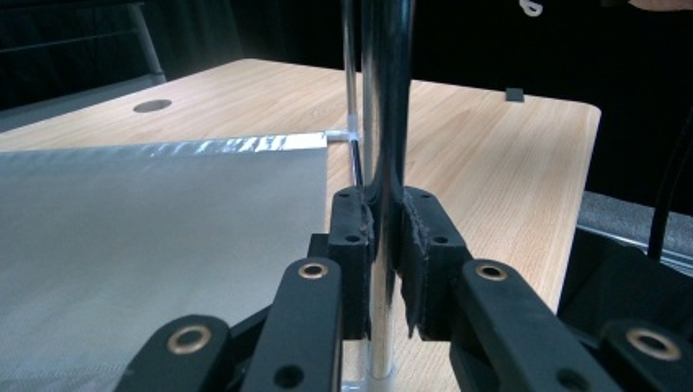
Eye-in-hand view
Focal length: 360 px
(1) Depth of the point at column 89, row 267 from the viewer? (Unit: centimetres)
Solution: It's 23.0 cm away.
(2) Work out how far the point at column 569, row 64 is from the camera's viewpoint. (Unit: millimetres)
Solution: Depth: 1020 mm.
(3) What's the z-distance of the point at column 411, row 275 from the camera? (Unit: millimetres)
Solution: I'd estimate 86 mm.
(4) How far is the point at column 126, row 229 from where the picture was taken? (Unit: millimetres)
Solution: About 261 mm from the camera.
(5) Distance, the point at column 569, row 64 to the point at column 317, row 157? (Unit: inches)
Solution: I'd say 40.1 in.
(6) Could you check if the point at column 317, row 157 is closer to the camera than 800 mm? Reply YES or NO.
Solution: YES
